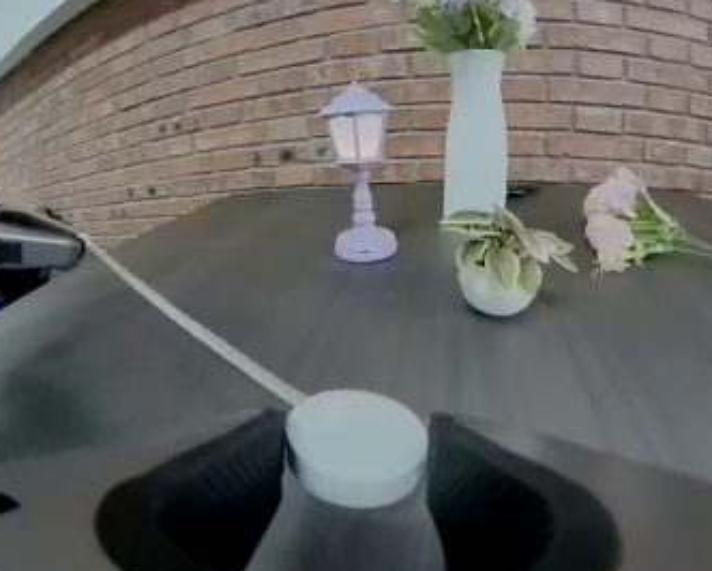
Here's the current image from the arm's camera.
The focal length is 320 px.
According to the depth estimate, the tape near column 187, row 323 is 276 mm from the camera.
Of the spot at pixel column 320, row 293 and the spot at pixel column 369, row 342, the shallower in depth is the spot at pixel column 369, row 342.
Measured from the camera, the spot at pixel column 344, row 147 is 315 mm away.
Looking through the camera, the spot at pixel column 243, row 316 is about 280 mm away.
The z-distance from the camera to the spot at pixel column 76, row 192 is 1019 mm.
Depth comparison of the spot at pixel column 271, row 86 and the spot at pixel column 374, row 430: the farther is the spot at pixel column 271, row 86.
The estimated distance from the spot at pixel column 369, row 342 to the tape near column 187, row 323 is 168 mm.
